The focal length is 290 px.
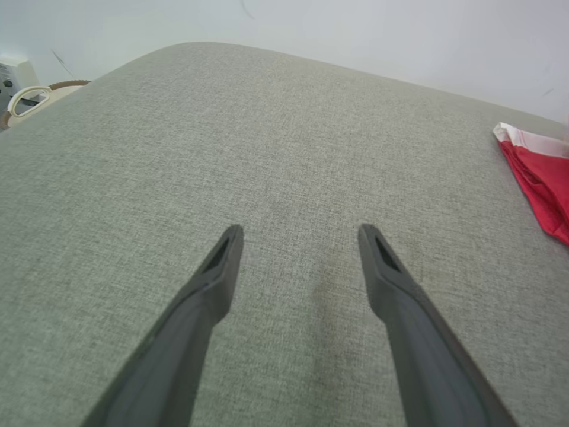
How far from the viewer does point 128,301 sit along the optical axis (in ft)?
0.429

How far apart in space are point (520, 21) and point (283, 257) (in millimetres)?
513

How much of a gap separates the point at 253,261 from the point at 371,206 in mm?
77

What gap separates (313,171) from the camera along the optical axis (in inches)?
7.50

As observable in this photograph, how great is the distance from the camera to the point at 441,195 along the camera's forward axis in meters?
0.185

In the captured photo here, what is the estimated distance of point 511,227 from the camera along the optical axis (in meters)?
0.172

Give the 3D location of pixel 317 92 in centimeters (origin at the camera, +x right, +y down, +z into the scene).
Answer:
(3.1, -11.4, 27.2)

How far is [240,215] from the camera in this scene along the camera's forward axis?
0.535 feet

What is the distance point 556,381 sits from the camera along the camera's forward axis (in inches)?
4.73

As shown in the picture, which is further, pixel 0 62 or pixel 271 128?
pixel 0 62

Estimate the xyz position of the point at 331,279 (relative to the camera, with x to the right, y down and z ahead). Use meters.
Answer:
(0.023, 0.032, 0.143)

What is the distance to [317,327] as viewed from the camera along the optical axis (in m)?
0.129

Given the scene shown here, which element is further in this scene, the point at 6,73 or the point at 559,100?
the point at 6,73

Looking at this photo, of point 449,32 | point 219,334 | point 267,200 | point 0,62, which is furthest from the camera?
point 0,62

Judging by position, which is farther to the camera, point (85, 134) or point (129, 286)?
point (85, 134)

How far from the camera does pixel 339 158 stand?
0.662 feet

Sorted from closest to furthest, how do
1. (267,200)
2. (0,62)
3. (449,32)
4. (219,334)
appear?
(219,334) → (267,200) → (449,32) → (0,62)

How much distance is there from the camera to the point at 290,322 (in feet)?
0.425

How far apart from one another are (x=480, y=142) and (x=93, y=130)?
0.303m

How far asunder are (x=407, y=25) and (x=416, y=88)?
0.201m

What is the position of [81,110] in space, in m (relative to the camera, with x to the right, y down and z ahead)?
(-0.162, -0.082, 0.231)

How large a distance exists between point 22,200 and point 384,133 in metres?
0.243

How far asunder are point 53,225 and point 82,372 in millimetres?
80
